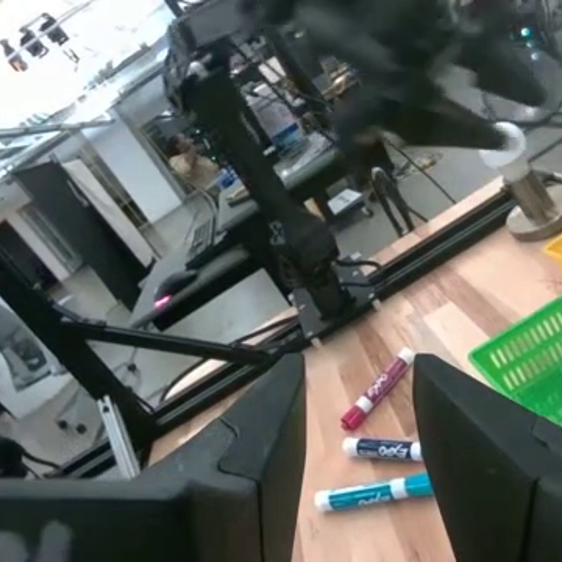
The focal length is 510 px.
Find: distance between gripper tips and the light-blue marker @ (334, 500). 39.0 cm
